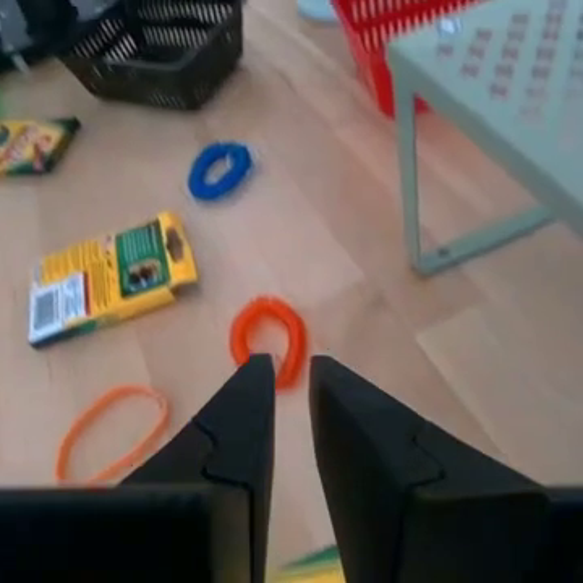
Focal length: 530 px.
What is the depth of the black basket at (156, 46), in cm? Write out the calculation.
Physical size ≈ 17.1 cm
Edge pixels: (55, 55), (242, 55)
Apparent size = 242 - 55 = 187 px
Depth = focal length * physical size / apparent size = 530 * 17.1 / 187 = 48.5 cm
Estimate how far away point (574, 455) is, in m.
0.227
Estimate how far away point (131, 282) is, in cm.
33.7
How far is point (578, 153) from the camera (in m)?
0.151
